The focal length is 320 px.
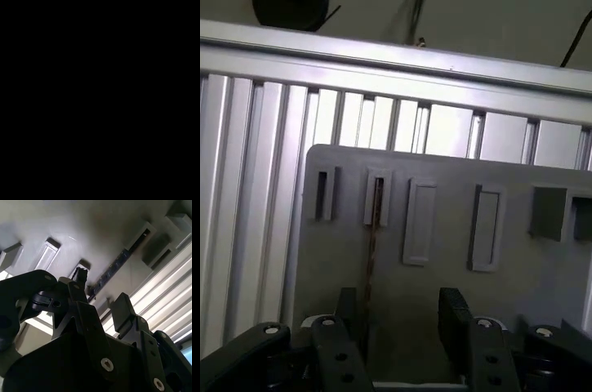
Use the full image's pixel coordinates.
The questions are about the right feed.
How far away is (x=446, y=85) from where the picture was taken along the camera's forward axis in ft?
0.760

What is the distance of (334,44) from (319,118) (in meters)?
0.053

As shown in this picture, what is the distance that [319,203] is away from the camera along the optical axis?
0.204 m

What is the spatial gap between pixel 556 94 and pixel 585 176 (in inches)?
2.41

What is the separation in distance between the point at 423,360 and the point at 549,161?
0.169 meters

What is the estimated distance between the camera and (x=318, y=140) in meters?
0.226

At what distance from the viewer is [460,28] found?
1020 mm

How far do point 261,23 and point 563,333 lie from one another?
1.131 meters

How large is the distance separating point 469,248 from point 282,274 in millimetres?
134

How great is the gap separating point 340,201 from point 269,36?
0.126m

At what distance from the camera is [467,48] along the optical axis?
1024mm

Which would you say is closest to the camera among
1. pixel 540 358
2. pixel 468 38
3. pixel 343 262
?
pixel 540 358

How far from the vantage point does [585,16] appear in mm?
1043

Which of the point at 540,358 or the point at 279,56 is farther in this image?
the point at 279,56

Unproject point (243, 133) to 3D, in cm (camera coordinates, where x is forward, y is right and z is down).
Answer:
(22.2, -10.8, -4.5)

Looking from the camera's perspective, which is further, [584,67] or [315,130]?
[584,67]

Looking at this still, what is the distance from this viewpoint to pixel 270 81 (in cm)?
22.3

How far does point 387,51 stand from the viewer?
0.227m

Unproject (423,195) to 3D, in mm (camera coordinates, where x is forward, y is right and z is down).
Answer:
(221, 18, 0)

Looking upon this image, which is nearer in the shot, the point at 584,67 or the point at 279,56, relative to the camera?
the point at 279,56

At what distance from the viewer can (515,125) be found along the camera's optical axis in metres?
0.236

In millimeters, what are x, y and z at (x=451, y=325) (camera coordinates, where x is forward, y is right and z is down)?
(124, 21, 49)

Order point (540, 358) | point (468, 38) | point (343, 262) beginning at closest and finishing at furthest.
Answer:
1. point (540, 358)
2. point (343, 262)
3. point (468, 38)
